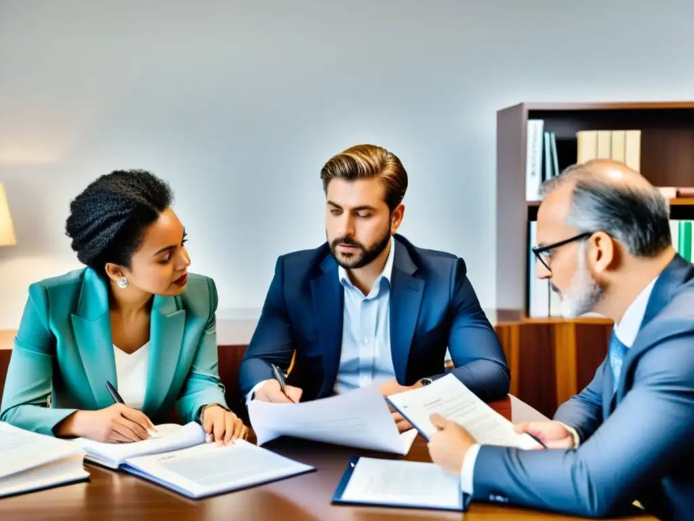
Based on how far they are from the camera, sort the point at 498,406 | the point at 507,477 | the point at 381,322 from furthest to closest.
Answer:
the point at 381,322 > the point at 498,406 > the point at 507,477

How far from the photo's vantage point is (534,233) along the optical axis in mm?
3389

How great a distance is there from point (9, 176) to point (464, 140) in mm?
2251

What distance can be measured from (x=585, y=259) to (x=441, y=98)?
2.34 metres

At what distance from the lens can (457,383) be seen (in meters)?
1.56

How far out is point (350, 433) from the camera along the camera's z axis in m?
1.55

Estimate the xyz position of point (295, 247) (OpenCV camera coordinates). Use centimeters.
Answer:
(-26, -7, 366)

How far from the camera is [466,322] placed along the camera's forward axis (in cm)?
224

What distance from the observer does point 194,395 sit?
1935 millimetres

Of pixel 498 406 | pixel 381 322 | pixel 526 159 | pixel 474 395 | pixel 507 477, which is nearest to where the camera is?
pixel 507 477

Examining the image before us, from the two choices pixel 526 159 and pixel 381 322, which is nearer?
pixel 381 322

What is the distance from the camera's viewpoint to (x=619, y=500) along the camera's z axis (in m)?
1.22

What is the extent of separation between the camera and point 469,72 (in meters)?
3.66

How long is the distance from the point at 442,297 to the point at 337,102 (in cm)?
168

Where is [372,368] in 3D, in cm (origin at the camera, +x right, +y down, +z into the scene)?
(8, 34, 226)

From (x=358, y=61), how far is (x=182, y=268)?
2.00 m

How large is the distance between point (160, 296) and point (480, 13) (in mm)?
2430

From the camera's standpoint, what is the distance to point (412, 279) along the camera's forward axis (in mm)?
2266

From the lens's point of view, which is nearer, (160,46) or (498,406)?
(498,406)

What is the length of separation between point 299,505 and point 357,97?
266 cm

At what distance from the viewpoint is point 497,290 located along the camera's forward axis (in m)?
3.70

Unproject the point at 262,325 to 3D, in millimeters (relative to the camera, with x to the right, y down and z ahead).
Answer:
(-265, 206, 2258)

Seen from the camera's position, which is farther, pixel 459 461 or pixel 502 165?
pixel 502 165
